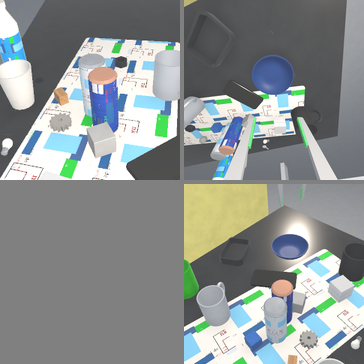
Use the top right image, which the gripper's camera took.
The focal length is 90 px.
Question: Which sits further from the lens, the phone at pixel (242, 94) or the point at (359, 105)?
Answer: the point at (359, 105)

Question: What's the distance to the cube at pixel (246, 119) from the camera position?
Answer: ~14.2 inches

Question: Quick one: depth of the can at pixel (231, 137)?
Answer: ~12.2 inches

